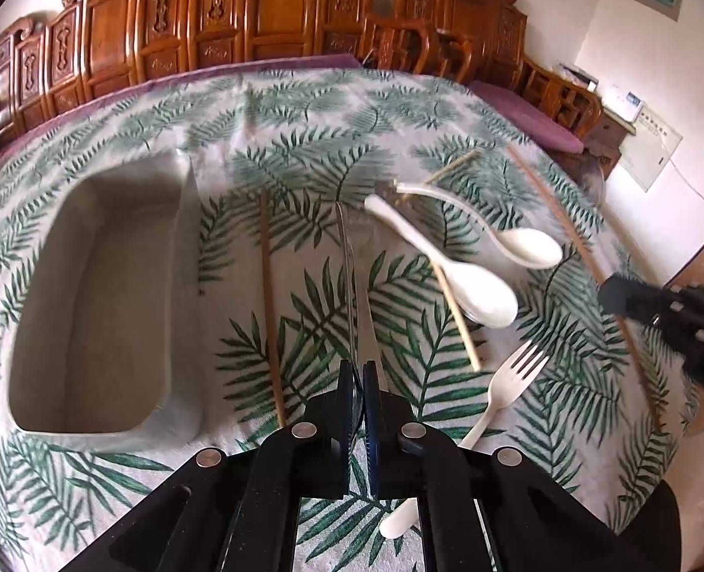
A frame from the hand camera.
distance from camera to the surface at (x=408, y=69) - 71 cm.
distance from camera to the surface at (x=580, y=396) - 18 cm.
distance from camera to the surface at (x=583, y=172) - 121 cm.
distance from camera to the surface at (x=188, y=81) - 74 cm.
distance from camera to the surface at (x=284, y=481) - 6 cm.
